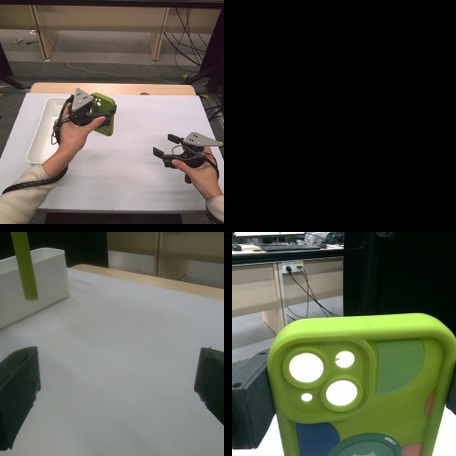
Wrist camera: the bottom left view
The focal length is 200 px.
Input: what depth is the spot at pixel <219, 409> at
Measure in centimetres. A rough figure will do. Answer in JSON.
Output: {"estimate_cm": 9}
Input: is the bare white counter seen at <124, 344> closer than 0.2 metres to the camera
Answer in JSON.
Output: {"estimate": false}
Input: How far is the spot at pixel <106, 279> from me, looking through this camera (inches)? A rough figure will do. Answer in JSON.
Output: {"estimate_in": 20}
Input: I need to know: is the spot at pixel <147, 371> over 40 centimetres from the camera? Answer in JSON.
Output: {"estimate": false}
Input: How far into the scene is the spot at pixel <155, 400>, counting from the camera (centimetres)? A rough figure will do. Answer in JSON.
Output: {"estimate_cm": 22}
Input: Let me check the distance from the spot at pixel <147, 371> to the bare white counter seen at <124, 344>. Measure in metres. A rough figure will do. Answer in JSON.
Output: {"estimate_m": 0.06}
